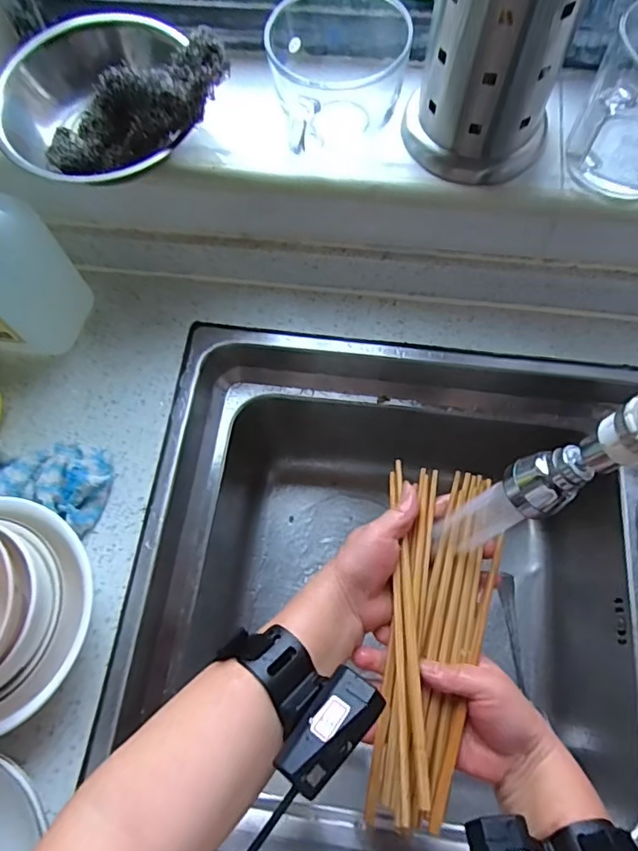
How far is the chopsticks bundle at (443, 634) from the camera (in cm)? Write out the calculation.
Edges: (472, 473), (396, 828)
Real size ≈ 26.4 cm
Size in the image = √((472 − 396)² + (828 − 473)²) = 363 px
Focal length ≈ 540 px
Depth = focal length × real size ÷ size in the image = 540 × 26.4 ÷ 363 = 39.3 cm
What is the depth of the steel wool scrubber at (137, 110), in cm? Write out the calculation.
Edges: (47, 147), (229, 70)
Real size ≈ 15.1 cm
Size in the image = √((229 − 47)² + (147 − 70)²) = 198 px
Depth = focal length × real size ÷ size in the image = 540 × 15.1 ÷ 198 = 41.2 cm
